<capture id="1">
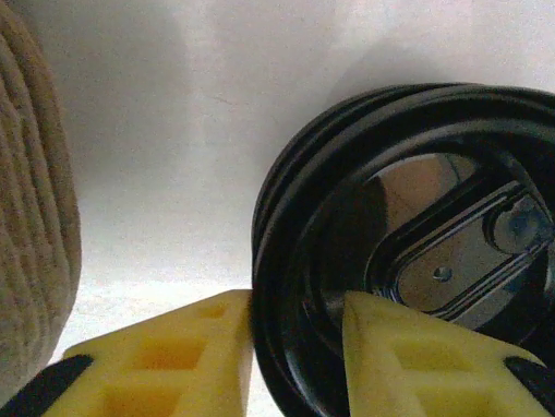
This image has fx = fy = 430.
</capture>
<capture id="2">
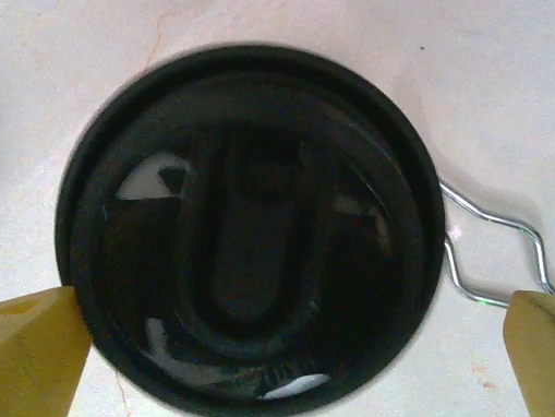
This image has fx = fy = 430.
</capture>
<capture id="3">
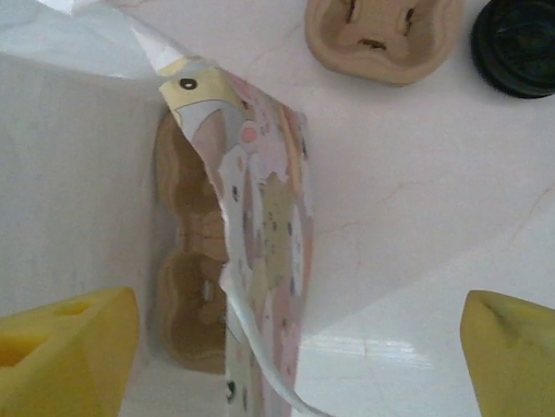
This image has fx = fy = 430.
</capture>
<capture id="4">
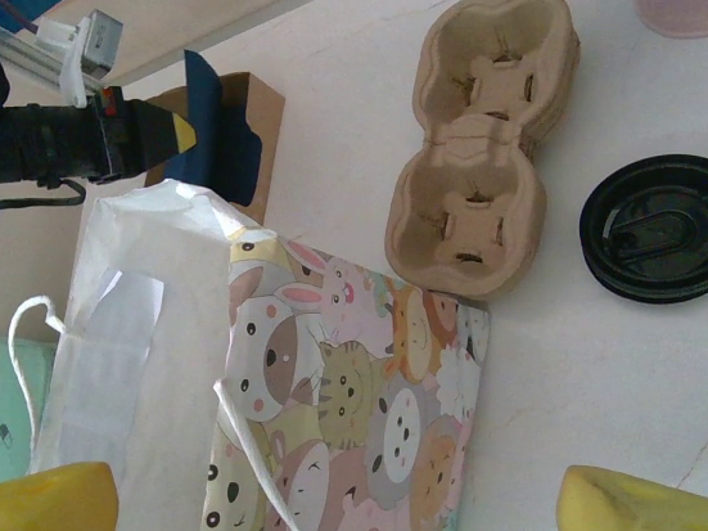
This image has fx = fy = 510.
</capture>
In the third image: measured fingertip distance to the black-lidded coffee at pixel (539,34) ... 13.0 in.
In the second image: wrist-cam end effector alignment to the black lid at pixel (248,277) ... Left: 0.5 in; up: 0.2 in.
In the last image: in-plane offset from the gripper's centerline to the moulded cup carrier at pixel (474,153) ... Right: 3.8 in; up: 0.4 in.
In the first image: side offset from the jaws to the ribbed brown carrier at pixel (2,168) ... Left: 1.9 in.
